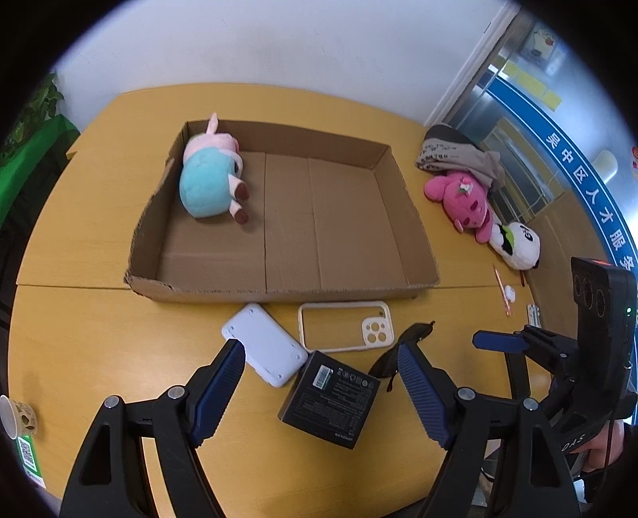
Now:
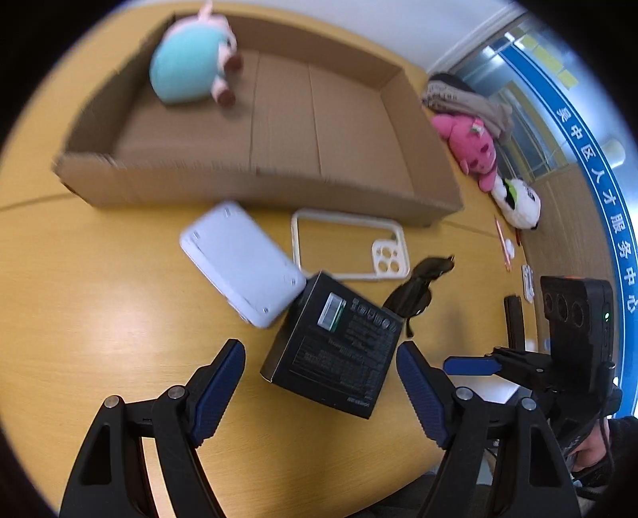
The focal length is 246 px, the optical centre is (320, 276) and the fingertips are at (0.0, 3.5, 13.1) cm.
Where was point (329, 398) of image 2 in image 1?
[321, 433]
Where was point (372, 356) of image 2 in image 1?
[354, 405]
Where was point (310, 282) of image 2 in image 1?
[310, 357]
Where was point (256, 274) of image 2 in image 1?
[272, 353]
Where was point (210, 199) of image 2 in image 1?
[238, 302]
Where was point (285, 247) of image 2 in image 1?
[292, 332]
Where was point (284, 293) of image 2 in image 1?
[292, 365]
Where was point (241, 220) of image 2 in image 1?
[261, 316]
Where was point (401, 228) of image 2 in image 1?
[387, 307]
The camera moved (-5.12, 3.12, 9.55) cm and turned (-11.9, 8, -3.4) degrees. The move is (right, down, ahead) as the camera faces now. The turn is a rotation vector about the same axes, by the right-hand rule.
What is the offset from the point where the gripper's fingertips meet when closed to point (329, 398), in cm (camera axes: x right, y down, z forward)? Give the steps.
In image 1: (321, 433)
Lens distortion: noticeable, but triangulation still works here
Corrected for the turn = (321, 433) rotated by (11.9, -8, 3.4) degrees = (281, 369)
Disparity in x = 281 - 329 = -48 px
Pixels from centre = 281 - 320 = -39 px
Depth = (focal length · move right - pixels from centre · move ahead) / disparity = (246 · (-5.12) - (-39) · 9.55) / (-48) = (-1259.52 - (-372.45)) / (-48) = -887.07 / (-48) = 18.5 cm
Right of the camera ≈ 0.7 cm
Down from the camera ≈ 10.2 cm
From the fingertips = (right, down, depth) - fingertips = (0.7, 10.2, 18.5) - (0.0, 3.5, 13.1) = (0.7, 6.7, 5.4) cm
Would the fingertips close on that exact spot? no
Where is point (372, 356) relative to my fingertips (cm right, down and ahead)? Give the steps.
In image 1: (354, 405)
Lens distortion: noticeable, but triangulation still works here
Corrected for the turn = (354, 405) rotated by (11.9, -8, 3.4) degrees = (312, 345)
Disparity in x = 312 - 372 = -60 px
Pixels from centre = 312 - 320 = -8 px
Depth = (focal length · move right - pixels from centre · move ahead) / disparity = (246 · (-5.12) - (-8) · 9.55) / (-60) = (-1259.52 - (-76.4)) / (-60) = -1183.12 / (-60) = 19.7 cm
Right of the camera ≈ 4.4 cm
Down from the camera ≈ 6.8 cm
From the fingertips = (right, down, depth) - fingertips = (4.4, 6.8, 19.7) - (0.0, 3.5, 13.1) = (4.4, 3.3, 6.6) cm
Would the fingertips close on that exact spot? no
